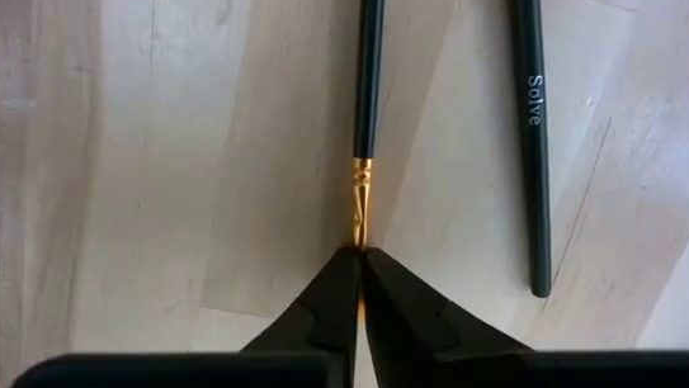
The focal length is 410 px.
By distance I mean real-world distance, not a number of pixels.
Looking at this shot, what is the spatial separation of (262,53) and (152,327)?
0.250 feet

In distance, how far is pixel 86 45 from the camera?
3.41 inches

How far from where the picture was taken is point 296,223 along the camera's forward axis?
4.11 inches

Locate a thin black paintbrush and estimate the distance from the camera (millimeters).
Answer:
(367, 89), 95 millimeters

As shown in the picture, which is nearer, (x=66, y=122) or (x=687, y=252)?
(x=66, y=122)

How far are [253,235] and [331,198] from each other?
2.2cm

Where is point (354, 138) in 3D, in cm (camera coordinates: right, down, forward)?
(0.2, -1.3, 9.9)

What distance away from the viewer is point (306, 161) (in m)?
0.100

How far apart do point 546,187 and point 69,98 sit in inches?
4.54

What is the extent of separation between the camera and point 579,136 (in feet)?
0.350

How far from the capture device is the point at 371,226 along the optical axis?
0.107 metres

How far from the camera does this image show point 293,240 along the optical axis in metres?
0.105

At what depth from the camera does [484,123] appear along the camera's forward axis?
0.103 m

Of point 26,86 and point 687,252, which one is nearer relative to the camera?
point 26,86

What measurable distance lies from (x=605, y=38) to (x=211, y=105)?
0.310 feet

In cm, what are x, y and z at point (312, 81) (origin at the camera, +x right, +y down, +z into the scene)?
(-0.7, -2.6, 9.5)

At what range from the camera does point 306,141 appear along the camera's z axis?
9.9 centimetres
